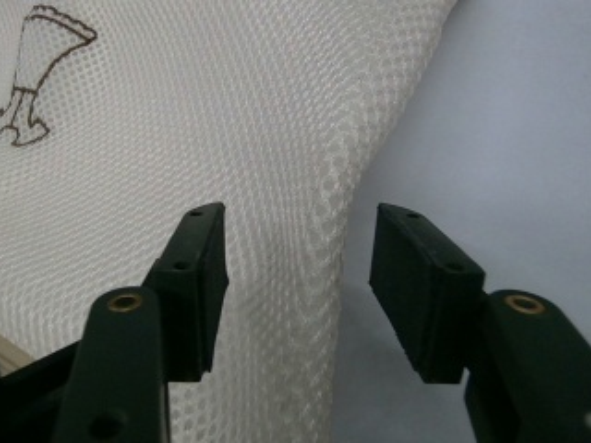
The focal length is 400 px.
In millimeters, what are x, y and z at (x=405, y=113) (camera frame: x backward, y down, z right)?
(-159, -42, 42)

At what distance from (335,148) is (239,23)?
0.09 metres

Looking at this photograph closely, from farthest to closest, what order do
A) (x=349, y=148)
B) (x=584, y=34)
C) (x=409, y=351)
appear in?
(x=584, y=34) → (x=349, y=148) → (x=409, y=351)

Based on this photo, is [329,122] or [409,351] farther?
[329,122]

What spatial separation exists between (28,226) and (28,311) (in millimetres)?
41

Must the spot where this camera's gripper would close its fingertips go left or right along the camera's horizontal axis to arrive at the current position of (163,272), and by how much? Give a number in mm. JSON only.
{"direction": "left", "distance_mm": 24}

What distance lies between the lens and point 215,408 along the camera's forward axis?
100mm

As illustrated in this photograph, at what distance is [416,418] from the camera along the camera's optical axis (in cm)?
11.7

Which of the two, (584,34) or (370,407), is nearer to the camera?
(370,407)

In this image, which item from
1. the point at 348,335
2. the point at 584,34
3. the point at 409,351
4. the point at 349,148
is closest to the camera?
the point at 409,351

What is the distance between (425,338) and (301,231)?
0.04 m

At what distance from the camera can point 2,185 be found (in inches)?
7.23

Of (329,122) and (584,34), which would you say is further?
(584,34)

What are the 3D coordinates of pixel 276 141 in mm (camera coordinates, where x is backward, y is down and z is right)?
(-142, -28, -7)

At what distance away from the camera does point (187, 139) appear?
0.17 meters

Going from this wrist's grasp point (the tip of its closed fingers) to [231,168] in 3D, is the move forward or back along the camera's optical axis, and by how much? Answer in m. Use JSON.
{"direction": "forward", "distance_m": 0.040}

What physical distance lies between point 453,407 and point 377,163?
83mm

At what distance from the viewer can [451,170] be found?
0.473 ft

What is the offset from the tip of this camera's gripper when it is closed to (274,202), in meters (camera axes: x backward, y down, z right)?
(-0.016, -0.013, -0.007)

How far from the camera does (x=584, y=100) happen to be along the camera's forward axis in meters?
0.15

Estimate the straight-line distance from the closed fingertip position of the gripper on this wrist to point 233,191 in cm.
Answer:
4.5

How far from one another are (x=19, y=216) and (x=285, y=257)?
0.14 m

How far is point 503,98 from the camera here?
6.08 inches

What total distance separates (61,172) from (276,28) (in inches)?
4.59

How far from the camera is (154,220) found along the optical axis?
16.0 centimetres

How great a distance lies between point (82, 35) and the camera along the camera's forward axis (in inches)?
7.61

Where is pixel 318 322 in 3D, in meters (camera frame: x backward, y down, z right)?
(-0.095, 0.024, 0.005)
